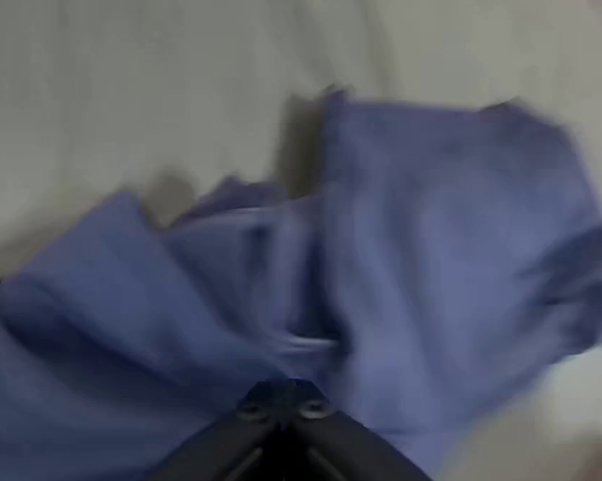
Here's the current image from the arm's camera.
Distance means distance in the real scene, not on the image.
**Question:** Between the spot at pixel (188,39) and the spot at pixel (441,237), how far is it?
**Answer:** Approximately 0.140 m

**Question:** Is the spot at pixel (193,333) or the spot at pixel (188,39) the nearer one?
**Answer:** The spot at pixel (193,333)

**Question:** What's the depth to the spot at pixel (261,55)?
**Answer:** Approximately 0.179 m

**Question:** If I'm looking through this camera, how far away is the spot at pixel (330,94)?
**Answer:** Approximately 0.182 m

**Question:** Not the pixel distance, the real one: how far is the spot at pixel (261,55) from the spot at pixel (572,66)?
**Answer:** Approximately 0.325 m

